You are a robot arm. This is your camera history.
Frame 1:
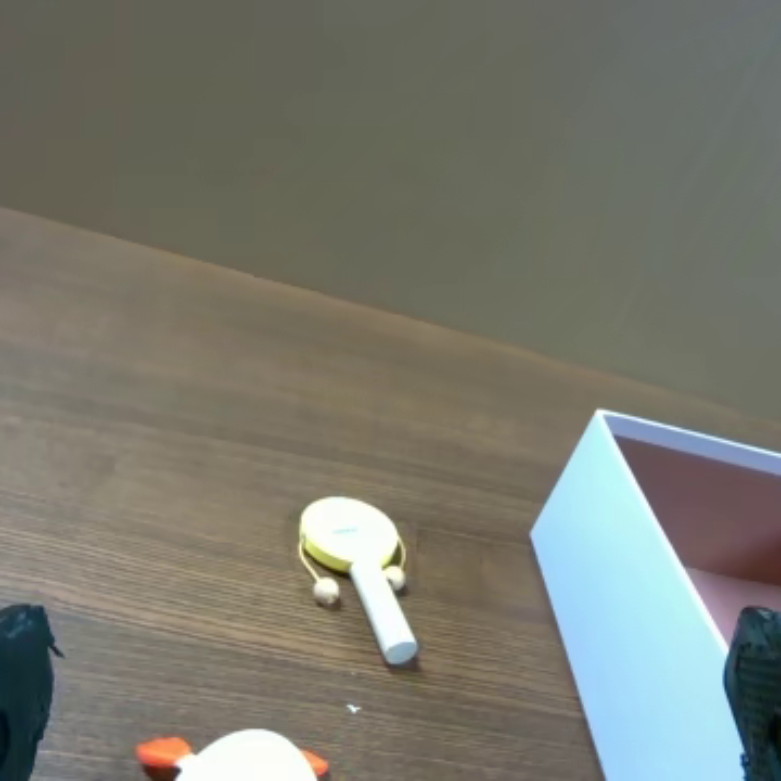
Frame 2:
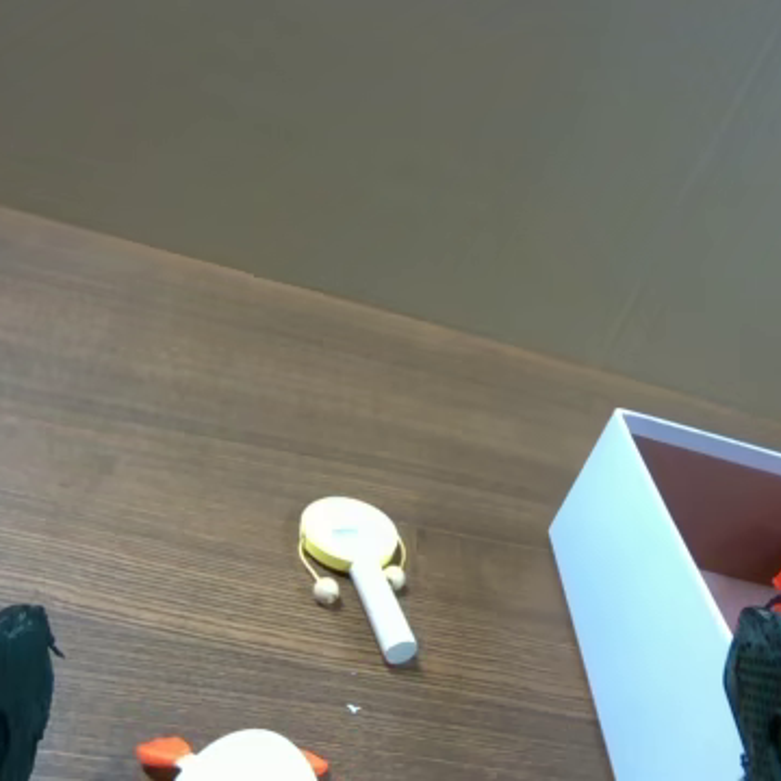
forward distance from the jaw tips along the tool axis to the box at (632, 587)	167 mm
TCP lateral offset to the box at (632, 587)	right: 103 mm
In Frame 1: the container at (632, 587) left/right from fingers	right: 102 mm
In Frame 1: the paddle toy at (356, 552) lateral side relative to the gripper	left
